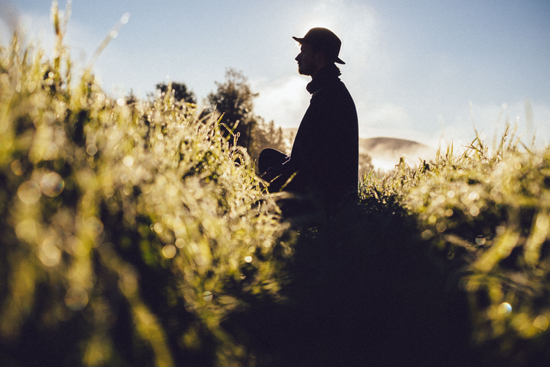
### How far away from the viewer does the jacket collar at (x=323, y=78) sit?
roughly 201.3 cm

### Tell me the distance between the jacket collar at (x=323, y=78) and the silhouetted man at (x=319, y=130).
roughly 42.0 cm

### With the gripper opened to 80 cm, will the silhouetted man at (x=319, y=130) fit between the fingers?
yes

